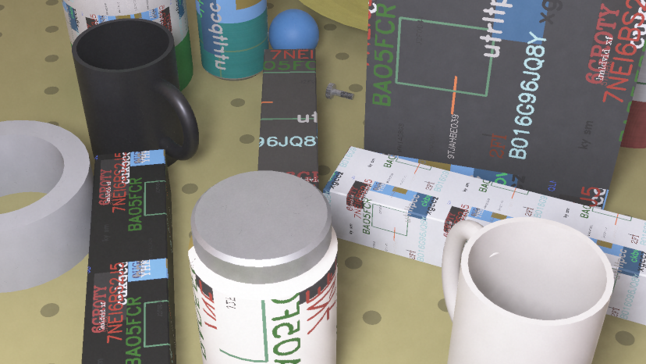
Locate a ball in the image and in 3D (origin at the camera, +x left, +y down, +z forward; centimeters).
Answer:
[293,30], at (2.2, -11.5, 71.7)

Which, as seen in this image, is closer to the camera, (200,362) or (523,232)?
(523,232)

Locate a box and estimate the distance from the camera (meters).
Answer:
(441, 198), 0.561 meters

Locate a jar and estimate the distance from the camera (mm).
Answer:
(265,280), 408 mm

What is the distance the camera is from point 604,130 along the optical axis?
1.837 ft

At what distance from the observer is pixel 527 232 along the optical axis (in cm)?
44.0

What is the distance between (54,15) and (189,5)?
0.115 metres

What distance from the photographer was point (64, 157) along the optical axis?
1.890ft

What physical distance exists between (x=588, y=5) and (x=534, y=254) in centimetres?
15.2

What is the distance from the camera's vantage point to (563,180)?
23.26 inches

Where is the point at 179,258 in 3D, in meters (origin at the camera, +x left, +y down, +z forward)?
(0.089, 0.047, 0.577)

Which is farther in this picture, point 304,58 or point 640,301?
point 304,58

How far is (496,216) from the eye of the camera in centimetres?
54.9

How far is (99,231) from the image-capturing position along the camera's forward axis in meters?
0.539

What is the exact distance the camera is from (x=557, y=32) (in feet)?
1.728

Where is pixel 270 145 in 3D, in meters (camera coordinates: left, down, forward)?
(0.033, -0.023, 0.592)

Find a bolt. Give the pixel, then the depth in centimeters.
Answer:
(337, 92), 69.9 centimeters

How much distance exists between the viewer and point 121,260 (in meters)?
0.521

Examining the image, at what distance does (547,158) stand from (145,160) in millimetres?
251

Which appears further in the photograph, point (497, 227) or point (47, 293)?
point (47, 293)

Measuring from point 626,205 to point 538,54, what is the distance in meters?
0.139
